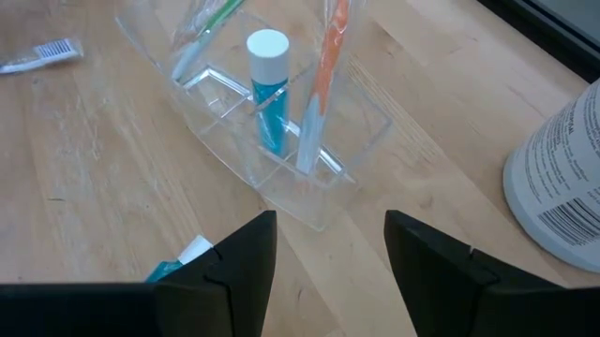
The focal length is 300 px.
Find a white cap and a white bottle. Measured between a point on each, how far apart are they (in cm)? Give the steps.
White cap: pixel (267, 42), depth ≈ 15.8 cm
White bottle: pixel (553, 167), depth ≈ 17.4 cm
Difference in the image plane ≈ 17.6 cm
Depth difference = 17.4 - 15.8 = 1.6 cm
Distance = √(difference in the image plane² + depth difference²) = √(17.6² + 1.6²) = 17.7 cm
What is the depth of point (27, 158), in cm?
23.8
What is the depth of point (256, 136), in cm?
24.5
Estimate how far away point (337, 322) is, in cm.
18.5
